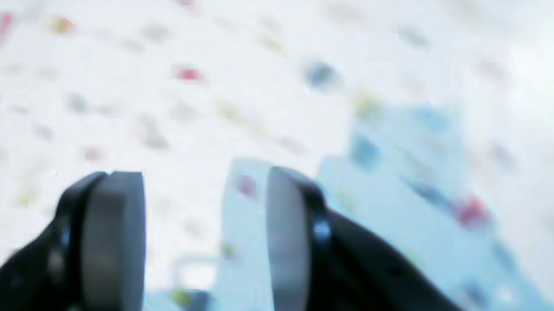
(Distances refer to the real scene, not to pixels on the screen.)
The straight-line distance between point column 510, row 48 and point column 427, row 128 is 4.7 cm.
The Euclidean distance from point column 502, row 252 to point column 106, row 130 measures 17.3 cm.
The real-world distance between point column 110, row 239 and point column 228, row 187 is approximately 12.9 cm.
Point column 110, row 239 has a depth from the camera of 8.1 cm.
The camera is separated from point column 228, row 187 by 20.9 cm.
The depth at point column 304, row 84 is 21.9 cm.
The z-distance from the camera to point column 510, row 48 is 22.1 cm.
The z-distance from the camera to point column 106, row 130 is 21.8 cm.
